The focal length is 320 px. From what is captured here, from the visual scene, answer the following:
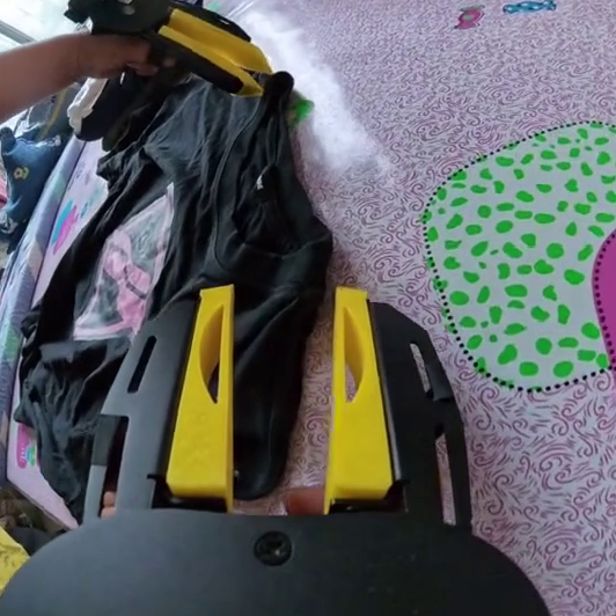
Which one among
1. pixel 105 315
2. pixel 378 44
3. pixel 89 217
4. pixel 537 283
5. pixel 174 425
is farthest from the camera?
pixel 89 217

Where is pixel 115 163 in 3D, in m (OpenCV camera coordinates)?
(-0.343, -0.260, 0.484)

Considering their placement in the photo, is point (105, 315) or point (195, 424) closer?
point (195, 424)

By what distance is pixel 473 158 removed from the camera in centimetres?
16.8

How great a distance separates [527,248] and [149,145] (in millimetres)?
461

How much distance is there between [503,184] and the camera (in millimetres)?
155

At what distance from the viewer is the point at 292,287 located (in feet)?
0.607

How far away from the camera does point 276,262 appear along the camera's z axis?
22.0 cm

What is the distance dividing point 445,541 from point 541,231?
0.153 meters

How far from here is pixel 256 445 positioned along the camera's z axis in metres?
0.184

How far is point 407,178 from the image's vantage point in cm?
19.0

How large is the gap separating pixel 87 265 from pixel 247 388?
0.435 metres

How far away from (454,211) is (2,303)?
1.484 meters

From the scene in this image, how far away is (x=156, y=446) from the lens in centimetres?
6.4

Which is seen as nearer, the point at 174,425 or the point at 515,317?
the point at 174,425

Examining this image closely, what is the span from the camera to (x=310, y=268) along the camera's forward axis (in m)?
0.184

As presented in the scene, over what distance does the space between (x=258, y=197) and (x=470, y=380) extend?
0.189 meters

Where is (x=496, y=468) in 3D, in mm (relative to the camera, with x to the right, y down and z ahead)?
(87, 72, 126)

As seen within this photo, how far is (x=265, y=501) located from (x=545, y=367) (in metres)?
0.171

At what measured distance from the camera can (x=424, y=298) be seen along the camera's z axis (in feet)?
0.548

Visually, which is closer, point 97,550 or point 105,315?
point 97,550

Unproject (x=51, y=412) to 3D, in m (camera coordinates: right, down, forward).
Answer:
(-0.398, 0.172, 0.397)

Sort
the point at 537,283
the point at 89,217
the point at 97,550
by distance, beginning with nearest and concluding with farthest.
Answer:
the point at 97,550 → the point at 537,283 → the point at 89,217
